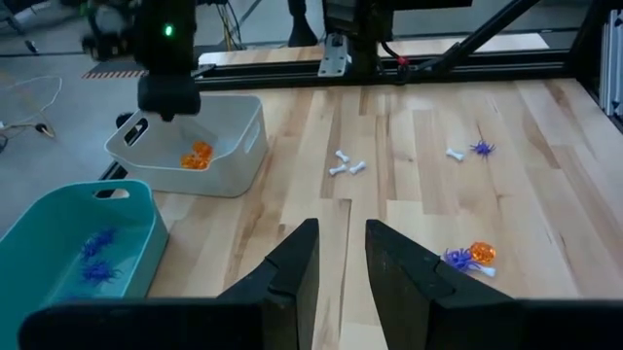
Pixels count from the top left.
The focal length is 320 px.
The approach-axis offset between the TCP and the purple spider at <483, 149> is 331 millimeters.
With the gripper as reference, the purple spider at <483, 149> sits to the right.
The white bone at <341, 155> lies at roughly 465 millimeters from the camera.
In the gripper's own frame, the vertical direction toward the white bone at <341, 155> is down.
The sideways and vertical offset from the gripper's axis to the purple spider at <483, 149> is 225 millimeters right and 57 millimeters down.
